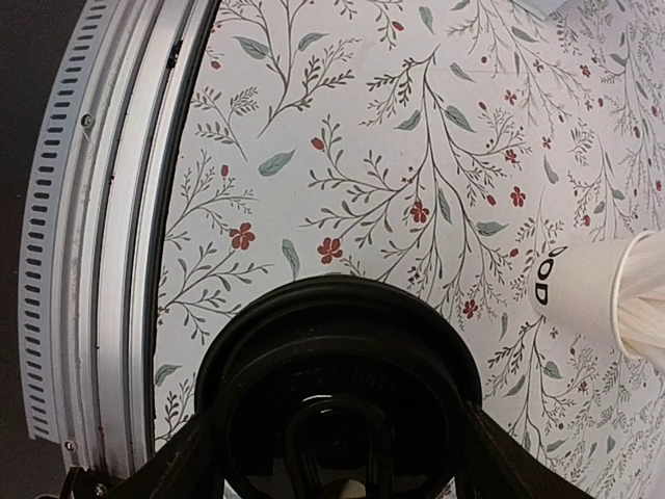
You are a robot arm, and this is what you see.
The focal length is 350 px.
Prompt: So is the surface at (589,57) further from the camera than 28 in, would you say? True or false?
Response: False.

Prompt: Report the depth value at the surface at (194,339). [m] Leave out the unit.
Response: 0.238

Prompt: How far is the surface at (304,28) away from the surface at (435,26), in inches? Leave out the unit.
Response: 4.6

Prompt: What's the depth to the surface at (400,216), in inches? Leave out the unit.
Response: 10.2

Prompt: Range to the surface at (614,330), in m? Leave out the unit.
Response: 0.168

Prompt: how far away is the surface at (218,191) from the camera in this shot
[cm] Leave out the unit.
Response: 24.1

